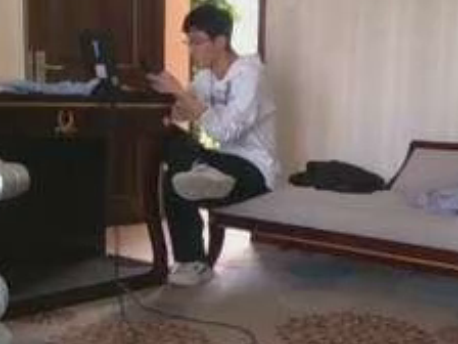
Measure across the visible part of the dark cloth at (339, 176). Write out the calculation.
Physical size: about 42.8 cm
Opposite edges: (302, 171), (385, 183)
Apparent size = sqrt((385 - 302)^2 + (183 - 171)^2) = 84 px
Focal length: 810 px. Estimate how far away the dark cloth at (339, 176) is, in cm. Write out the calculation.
Distance = focal length * physical size / apparent size = 810 * 42.8 / 84 = 412.7 cm
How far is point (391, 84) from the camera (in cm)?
405.9
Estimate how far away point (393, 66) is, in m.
4.04
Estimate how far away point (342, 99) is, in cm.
422.3
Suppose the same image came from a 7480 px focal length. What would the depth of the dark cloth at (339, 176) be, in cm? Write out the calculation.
Distance = focal length * physical size / apparent size = 7480 * 42.8 / 84 = 3811.2 cm
